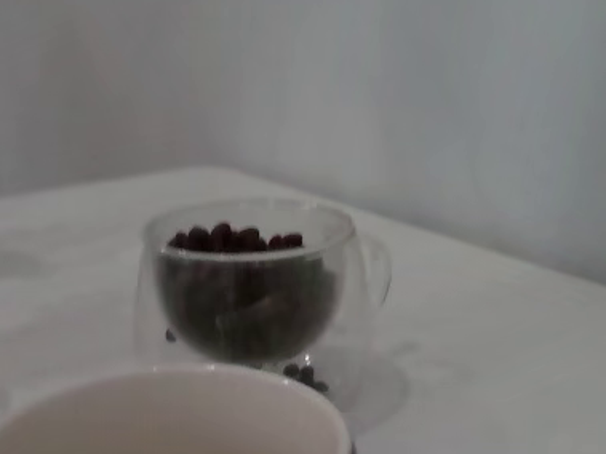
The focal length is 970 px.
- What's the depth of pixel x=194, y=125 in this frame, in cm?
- 78.3 centimetres.
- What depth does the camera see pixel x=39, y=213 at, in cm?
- 68.0 centimetres.
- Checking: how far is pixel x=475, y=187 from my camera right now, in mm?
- 581 millimetres.
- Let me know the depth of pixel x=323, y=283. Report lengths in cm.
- 36.7 centimetres.
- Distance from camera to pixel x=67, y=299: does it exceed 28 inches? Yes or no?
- No.
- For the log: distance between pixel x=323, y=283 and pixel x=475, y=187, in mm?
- 239 millimetres.
